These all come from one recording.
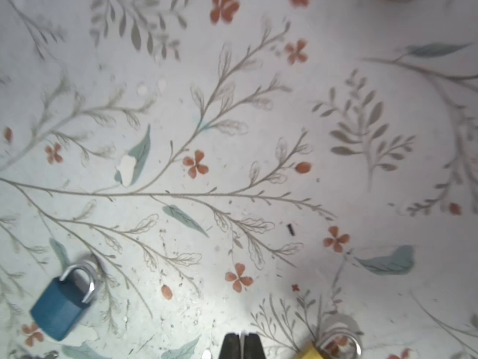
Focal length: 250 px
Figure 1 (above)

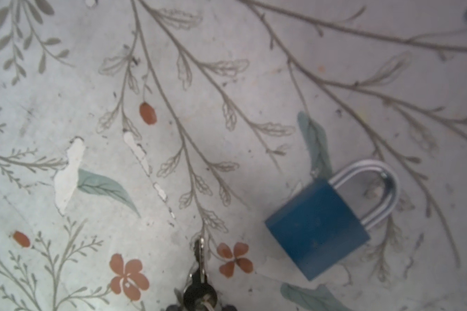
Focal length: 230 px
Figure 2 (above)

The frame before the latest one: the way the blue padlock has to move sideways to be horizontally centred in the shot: right.
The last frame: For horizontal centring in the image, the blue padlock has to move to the left.
